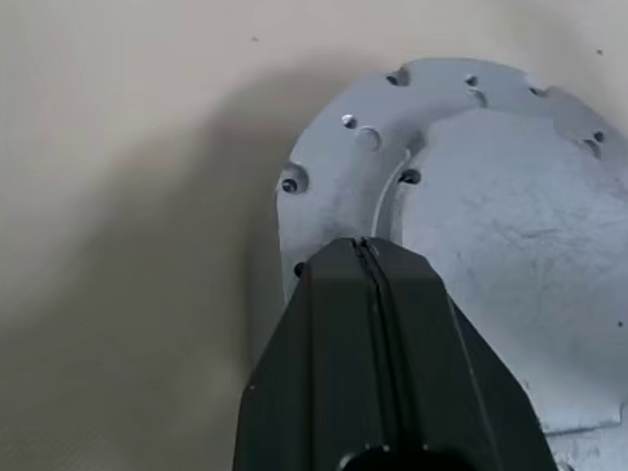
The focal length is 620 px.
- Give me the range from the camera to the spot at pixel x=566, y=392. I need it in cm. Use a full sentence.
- Looking through the camera, the spot at pixel x=566, y=392 is about 10.9 centimetres away.
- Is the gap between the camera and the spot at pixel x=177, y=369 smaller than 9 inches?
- yes
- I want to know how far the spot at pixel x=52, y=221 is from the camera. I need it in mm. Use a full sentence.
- Seen from the camera, the spot at pixel x=52, y=221 lies at a depth of 113 millimetres.
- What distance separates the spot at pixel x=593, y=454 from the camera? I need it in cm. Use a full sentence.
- The estimated depth of the spot at pixel x=593, y=454 from the camera is 10.7 centimetres.
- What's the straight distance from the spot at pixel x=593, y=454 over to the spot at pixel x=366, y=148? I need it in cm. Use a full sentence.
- The spot at pixel x=366, y=148 lies at a distance from the spot at pixel x=593, y=454 of about 6.6 centimetres.
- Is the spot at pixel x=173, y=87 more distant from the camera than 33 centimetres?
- no
